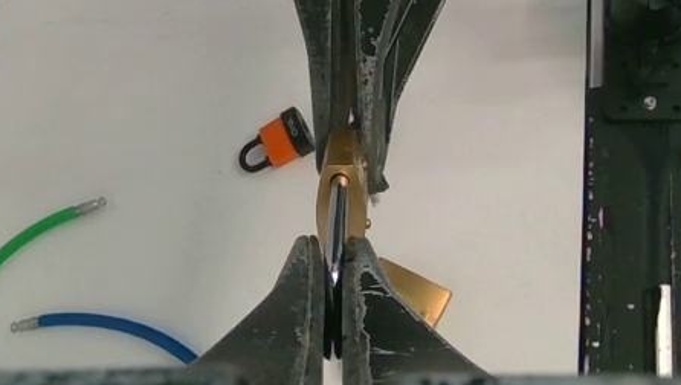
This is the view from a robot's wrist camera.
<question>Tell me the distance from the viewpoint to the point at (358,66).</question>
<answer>Roughly 17.6 cm.</answer>
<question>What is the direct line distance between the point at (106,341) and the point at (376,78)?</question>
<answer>I'd say 51.3 cm.</answer>
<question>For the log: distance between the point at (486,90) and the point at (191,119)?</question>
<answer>approx 29.5 cm</answer>
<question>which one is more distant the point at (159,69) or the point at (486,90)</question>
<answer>That would be the point at (159,69).</answer>
